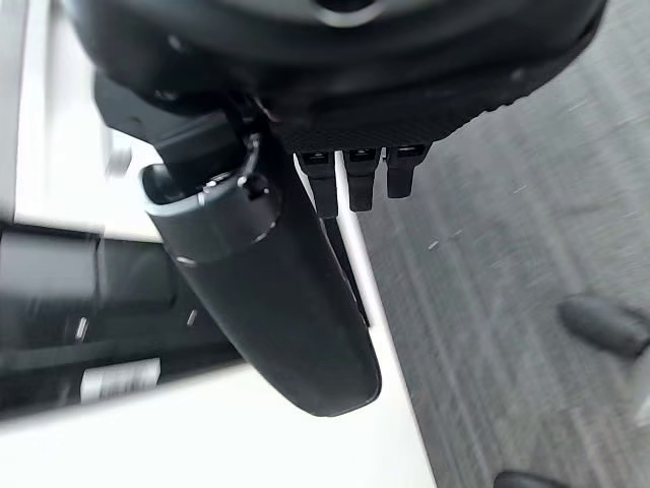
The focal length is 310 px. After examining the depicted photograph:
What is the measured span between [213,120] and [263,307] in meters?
0.036

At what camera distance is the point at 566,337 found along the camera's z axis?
1.681 ft

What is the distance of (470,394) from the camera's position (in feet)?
1.916

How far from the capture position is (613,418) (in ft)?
1.504

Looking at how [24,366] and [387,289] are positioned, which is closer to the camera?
[24,366]

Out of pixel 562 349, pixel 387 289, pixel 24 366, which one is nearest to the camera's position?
pixel 24 366

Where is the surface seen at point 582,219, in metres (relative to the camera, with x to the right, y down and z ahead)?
(0.441, -0.057, 0.514)

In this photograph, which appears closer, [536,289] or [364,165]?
[364,165]

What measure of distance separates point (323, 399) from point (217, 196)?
62 millimetres

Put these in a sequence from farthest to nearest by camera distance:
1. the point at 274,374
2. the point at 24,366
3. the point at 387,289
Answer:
the point at 387,289 → the point at 24,366 → the point at 274,374

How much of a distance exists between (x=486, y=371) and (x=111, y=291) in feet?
2.010

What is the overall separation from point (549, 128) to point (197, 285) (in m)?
0.697

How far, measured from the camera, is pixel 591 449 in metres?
0.469

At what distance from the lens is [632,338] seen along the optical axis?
17.82 inches

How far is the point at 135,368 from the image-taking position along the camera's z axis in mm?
256

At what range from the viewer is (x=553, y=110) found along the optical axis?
55.0cm

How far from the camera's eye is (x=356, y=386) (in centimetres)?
8.6

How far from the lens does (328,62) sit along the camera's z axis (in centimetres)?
4.4

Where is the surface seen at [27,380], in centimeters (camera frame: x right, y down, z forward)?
(-20.0, 8.7, 20.5)

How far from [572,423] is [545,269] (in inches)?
9.94

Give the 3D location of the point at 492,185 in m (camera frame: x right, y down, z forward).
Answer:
(0.336, -0.133, 0.604)

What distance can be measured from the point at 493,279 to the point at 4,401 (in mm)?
664

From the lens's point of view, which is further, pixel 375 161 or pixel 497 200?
pixel 497 200
